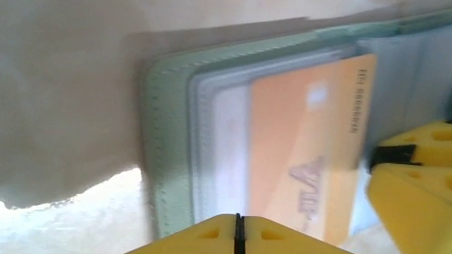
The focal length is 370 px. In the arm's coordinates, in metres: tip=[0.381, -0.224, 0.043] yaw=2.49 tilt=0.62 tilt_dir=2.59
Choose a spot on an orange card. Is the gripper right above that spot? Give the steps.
Orange card: at (309, 153)
Spot straight below the gripper: (204, 196)
Offset right in the image ≈ 0.040 m
Offset up in the image ≈ 0.003 m
Image right, in the arm's axes = (cos(yaw), sin(yaw)) = (cos(2.49), sin(2.49)) = (-0.795, 0.606)
Image up, in the arm's axes = (-sin(yaw), cos(yaw)) = (-0.606, -0.795)
Move = offset right × image right + offset up × image up = 0.040 × (-0.795, 0.606) + 0.003 × (-0.606, -0.795) = (-0.034, 0.022) m
New position = tip + move = (0.381, -0.224) + (-0.034, 0.022) = (0.347, -0.202) m
Distance to move = √((-0.034)² + 0.022²) = 0.040 m
Lined up (within 0.02 m)? 0.040 ≥ 0.02, so no
